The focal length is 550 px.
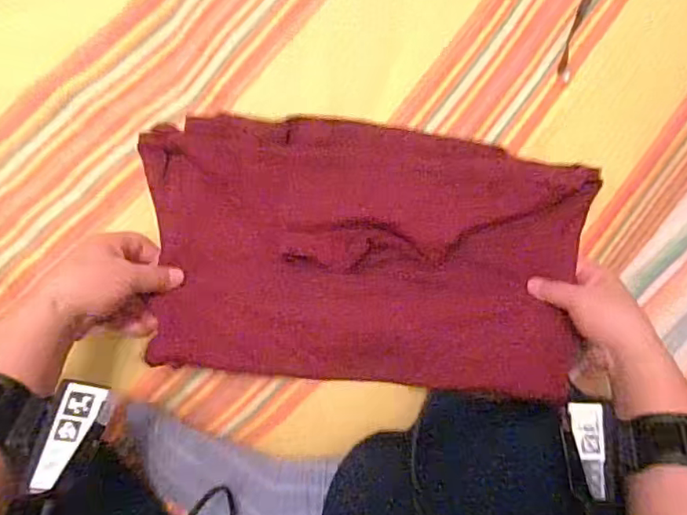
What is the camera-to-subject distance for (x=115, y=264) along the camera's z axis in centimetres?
43.3

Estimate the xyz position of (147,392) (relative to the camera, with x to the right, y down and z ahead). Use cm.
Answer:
(-16.7, 11.6, 48.6)

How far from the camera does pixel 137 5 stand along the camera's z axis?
502 millimetres

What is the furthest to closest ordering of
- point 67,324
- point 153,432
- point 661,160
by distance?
point 661,160, point 153,432, point 67,324

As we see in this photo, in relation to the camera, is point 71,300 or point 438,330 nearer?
point 71,300

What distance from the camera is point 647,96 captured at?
0.53 metres

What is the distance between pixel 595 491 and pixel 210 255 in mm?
348

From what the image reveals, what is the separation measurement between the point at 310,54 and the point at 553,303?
1.022ft

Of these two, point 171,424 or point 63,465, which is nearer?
point 63,465

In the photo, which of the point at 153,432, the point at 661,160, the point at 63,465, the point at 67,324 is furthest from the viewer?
the point at 661,160

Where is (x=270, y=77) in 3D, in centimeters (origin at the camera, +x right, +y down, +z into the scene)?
(-6.5, -16.3, 50.3)

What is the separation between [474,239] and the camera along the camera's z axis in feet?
1.57

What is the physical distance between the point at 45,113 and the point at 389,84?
0.30 metres

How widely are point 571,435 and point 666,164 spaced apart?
299 millimetres

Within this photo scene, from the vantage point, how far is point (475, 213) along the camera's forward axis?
47.8 cm

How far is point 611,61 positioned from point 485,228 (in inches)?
9.23

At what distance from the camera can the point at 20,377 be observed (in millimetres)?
357

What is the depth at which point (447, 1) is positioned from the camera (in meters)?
0.51

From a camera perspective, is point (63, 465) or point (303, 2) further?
point (303, 2)

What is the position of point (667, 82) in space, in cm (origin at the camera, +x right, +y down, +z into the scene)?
(32.0, -17.3, 52.3)

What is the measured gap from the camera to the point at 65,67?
0.49 m

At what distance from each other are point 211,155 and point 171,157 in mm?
34

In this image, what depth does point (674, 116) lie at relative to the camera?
0.52 metres
